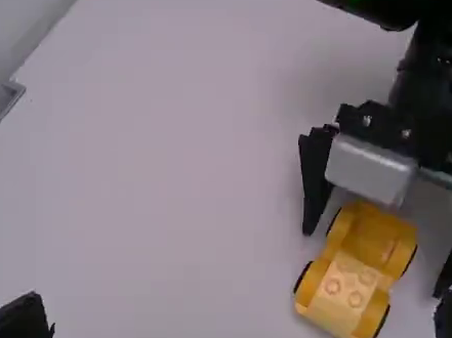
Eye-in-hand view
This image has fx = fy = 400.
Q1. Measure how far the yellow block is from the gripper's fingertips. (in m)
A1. 0.179m

